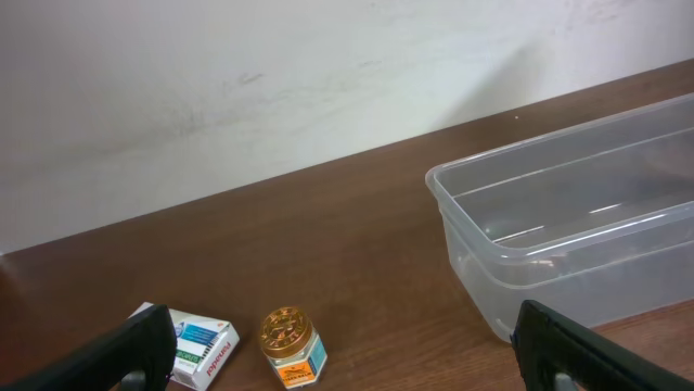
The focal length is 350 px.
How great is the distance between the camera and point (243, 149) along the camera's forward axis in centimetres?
59.8

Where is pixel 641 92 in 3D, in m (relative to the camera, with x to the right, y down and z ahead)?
(0.492, -0.174, 0.585)

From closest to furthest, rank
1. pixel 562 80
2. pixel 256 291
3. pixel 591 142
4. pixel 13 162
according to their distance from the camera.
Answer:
1. pixel 591 142
2. pixel 256 291
3. pixel 13 162
4. pixel 562 80

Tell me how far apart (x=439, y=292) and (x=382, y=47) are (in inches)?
15.96

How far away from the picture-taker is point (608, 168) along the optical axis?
13.13 inches

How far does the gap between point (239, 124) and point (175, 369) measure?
394 millimetres

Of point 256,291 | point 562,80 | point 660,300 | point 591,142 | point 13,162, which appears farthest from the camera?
point 562,80

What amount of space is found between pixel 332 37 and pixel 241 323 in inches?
16.84

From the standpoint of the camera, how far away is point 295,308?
27.0cm

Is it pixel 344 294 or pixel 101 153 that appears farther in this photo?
pixel 101 153

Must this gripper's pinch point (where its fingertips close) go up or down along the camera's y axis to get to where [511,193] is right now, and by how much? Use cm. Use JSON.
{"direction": "up", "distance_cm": 3.6}

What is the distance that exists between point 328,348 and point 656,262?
9.70 inches

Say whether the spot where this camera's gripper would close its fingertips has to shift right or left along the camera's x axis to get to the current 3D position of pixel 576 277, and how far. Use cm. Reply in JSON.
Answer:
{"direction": "right", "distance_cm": 14.5}

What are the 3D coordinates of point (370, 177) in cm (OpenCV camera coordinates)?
(3.3, -2.9, 54.6)

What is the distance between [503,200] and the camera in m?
0.334

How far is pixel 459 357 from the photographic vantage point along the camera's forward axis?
10.51 inches

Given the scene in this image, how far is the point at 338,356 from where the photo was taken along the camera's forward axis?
0.291 m

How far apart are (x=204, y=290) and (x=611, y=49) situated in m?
0.775

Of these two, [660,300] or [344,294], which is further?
[344,294]

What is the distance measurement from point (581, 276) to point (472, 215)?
0.122 metres

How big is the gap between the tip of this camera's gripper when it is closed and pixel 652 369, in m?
0.064

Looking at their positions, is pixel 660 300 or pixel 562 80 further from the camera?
pixel 562 80

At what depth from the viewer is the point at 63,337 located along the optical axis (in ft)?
1.278

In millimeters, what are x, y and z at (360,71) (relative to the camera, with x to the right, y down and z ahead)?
(19, -204, 574)

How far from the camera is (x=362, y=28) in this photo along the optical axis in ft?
1.791

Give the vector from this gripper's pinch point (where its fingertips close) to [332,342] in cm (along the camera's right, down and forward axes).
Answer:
(-1.3, 9.3, 20.9)

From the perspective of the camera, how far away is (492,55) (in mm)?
599
